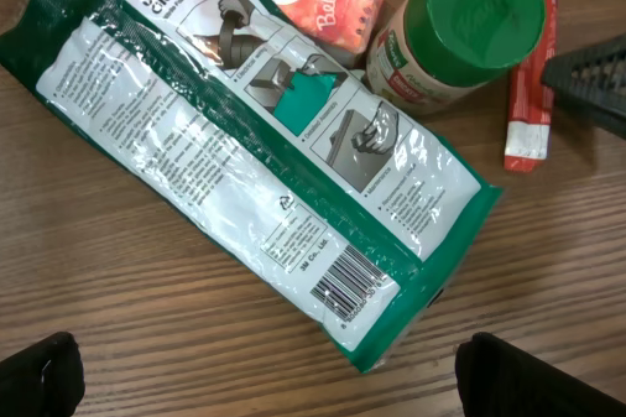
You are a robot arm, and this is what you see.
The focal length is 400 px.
[request] Determine the physical width of the black barcode at [347, 285].
[reply] 3.6 cm
[request] If you stretched a string from the green packet at [337, 197] straight to the black barcode at [347, 285], how long would it be?
[reply] 5.1 cm
[request] Let me know the depth of the green packet at [337, 197].
[reply] 22.4 cm
